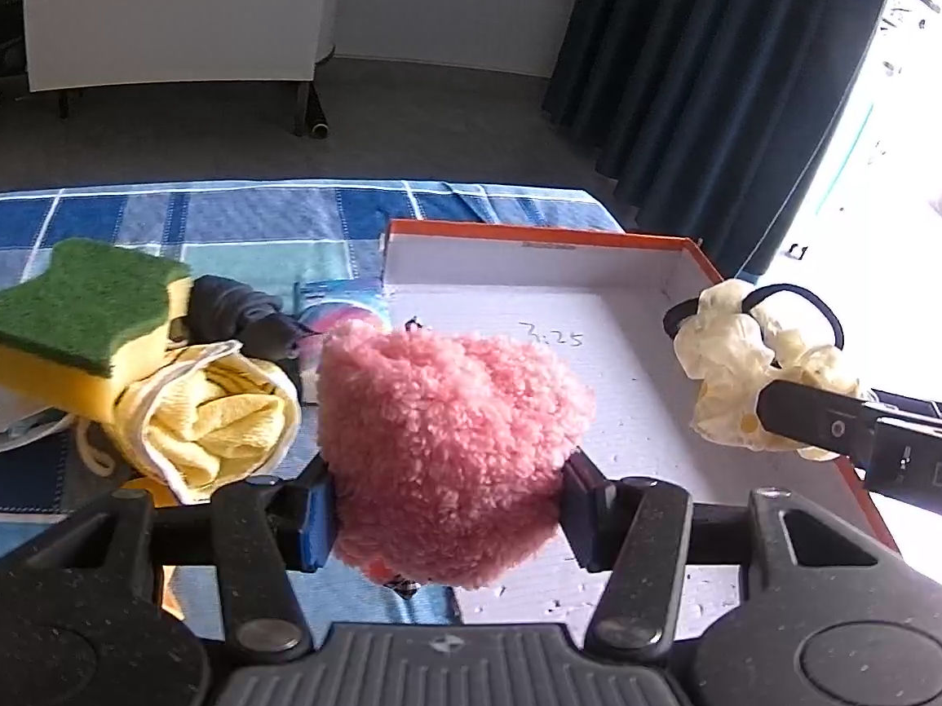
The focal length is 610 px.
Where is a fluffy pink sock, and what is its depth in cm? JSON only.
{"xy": [454, 419], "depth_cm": 11.4}
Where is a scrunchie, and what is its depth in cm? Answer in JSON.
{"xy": [740, 362], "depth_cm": 18.6}
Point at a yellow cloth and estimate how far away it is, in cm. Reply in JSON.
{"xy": [218, 419], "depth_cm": 24.0}
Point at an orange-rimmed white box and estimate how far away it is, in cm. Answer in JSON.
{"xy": [536, 268], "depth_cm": 40.0}
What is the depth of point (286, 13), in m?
1.009
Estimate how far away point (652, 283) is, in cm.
43.5
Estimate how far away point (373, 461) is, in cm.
11.3
